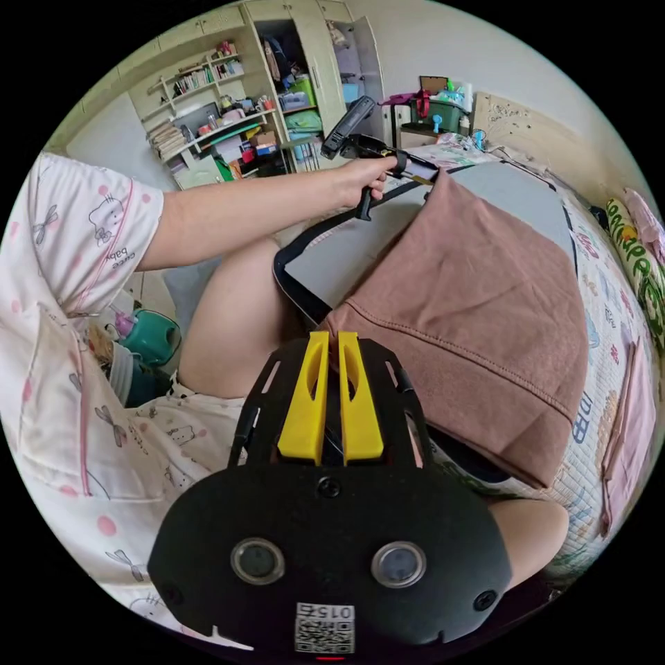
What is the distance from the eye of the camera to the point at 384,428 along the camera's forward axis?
0.215 feet

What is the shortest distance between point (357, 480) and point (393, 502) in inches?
0.47

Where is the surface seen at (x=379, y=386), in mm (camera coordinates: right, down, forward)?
(20, 21, 81)

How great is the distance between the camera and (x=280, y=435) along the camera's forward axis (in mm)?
64

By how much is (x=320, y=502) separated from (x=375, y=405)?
4.2 cm

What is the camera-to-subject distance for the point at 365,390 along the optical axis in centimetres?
8.0

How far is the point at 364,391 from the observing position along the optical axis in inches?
3.13

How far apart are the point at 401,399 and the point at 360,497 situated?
0.043 meters

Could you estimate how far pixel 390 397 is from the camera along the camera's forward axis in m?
0.077

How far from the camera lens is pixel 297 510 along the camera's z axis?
3.8cm

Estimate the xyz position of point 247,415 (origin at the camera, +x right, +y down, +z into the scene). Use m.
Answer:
(-0.034, 0.031, 0.070)

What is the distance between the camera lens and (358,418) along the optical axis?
0.228ft

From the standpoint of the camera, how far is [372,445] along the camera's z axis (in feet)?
0.197

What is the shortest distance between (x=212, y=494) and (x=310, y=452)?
34 millimetres
